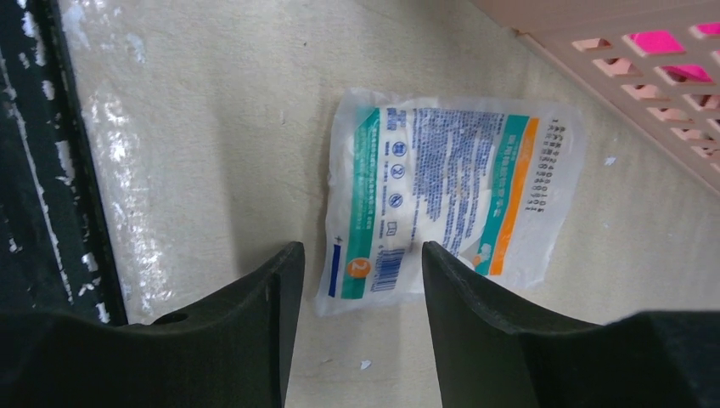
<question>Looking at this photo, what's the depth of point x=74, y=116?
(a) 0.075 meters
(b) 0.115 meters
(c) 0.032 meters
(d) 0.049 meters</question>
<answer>b</answer>
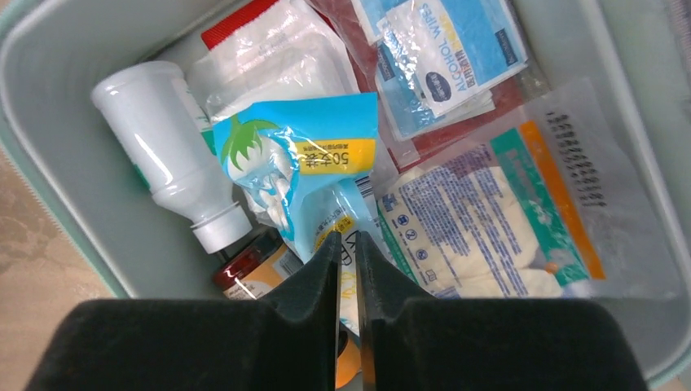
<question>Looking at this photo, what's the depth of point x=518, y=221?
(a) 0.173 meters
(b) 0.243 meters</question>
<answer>a</answer>
